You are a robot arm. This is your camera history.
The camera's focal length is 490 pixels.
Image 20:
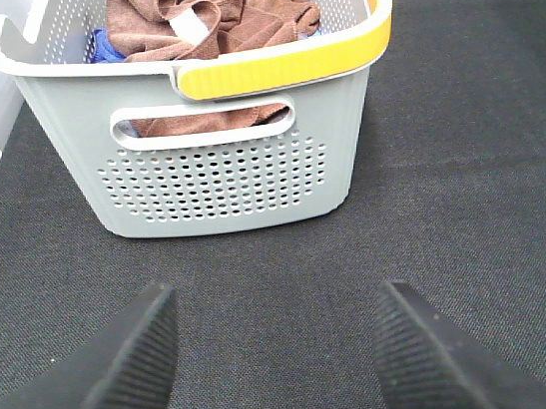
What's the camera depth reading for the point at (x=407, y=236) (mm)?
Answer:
Looks like 428 mm.
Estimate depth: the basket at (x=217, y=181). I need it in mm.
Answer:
381 mm from the camera.
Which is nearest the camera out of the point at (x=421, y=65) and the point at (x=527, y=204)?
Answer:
That would be the point at (x=527, y=204).
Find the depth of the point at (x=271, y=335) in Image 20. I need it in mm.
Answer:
378 mm or so.
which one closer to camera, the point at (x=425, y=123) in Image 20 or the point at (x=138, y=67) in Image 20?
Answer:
The point at (x=138, y=67) in Image 20 is closest.
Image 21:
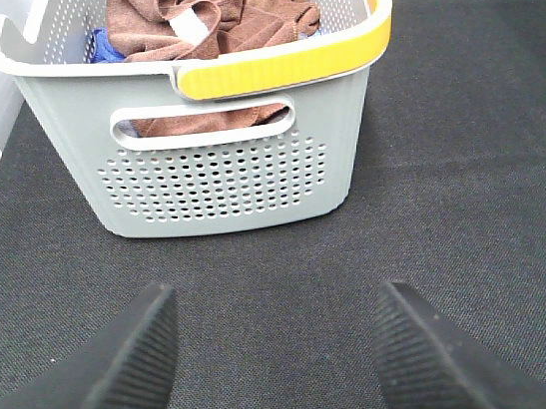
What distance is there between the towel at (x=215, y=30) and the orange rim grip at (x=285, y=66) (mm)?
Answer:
186 mm or so.
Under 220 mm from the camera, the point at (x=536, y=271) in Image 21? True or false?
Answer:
false
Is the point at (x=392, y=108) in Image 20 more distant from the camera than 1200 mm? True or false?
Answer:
false
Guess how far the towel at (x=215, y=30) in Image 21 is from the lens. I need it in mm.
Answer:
Estimated at 450 mm.
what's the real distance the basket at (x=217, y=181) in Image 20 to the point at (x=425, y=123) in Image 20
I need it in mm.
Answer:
About 253 mm.
